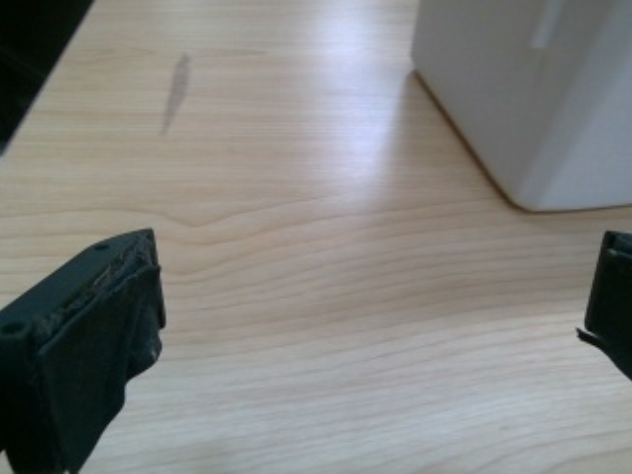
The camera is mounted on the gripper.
Q1. What's the distance to the white bin at pixel (591, 101) from the camera position? A rough figure will do.
A1. Approximately 16 centimeters.

Q2. What's the distance to the spot at (315, 180) from the camera position? A rough figure will do.
A2. Approximately 22 centimeters.

Q3. What's the distance to the spot at (149, 153) from the camera position? A rough figure will do.
A3. Approximately 22 centimeters.

Q4. What's the distance to the spot at (287, 392) from the camera position? A rough figure will do.
A4. Approximately 14 centimeters.

